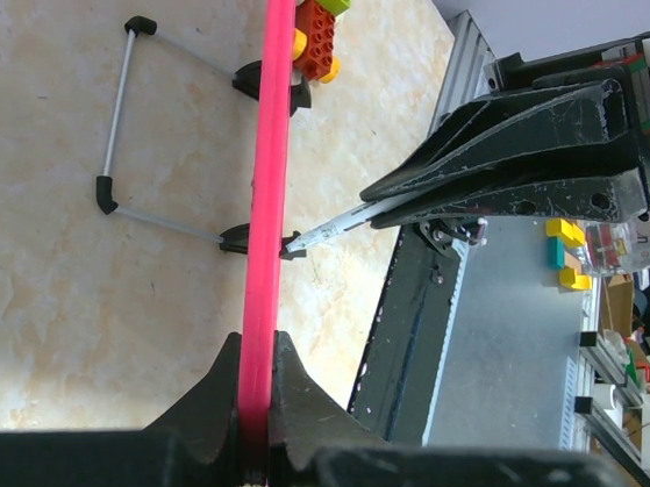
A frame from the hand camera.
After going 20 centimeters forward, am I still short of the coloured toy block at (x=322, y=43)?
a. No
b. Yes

b

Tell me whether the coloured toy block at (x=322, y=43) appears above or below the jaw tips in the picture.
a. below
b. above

b

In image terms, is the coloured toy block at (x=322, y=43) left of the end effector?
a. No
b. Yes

a

